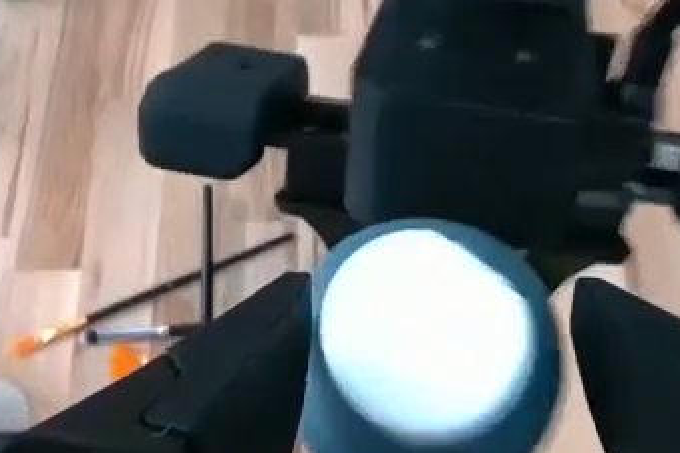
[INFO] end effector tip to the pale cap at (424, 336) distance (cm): 2.8
